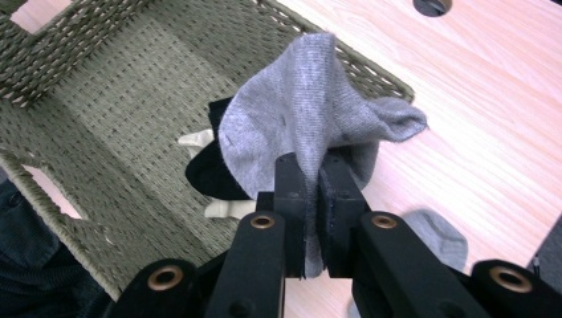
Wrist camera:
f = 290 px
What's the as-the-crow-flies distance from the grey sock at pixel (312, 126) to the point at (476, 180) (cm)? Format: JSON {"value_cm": 30.1}
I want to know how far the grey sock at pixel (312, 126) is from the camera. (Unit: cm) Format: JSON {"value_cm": 9.3}
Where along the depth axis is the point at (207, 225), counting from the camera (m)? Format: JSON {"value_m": 0.319}
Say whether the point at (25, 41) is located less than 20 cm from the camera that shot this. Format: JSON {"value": false}
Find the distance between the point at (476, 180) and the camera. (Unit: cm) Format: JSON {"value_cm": 31.2}
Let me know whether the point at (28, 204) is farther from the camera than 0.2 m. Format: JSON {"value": true}
